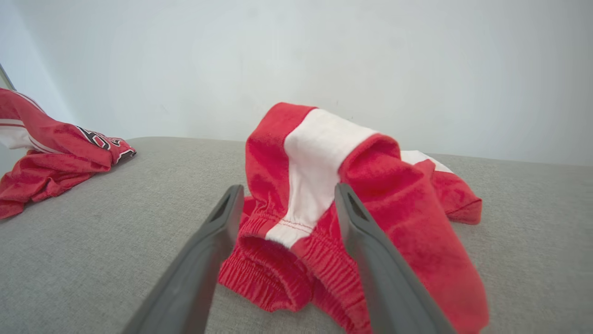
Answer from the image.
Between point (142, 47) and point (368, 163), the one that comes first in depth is point (368, 163).
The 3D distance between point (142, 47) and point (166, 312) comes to 81 cm.
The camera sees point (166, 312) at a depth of 6 cm.
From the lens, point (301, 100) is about 54 cm away.
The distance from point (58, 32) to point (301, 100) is 90 cm.
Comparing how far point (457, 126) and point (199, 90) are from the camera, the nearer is point (457, 126).
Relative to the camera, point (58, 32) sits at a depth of 70 cm.
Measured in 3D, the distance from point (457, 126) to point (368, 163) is 46 cm.
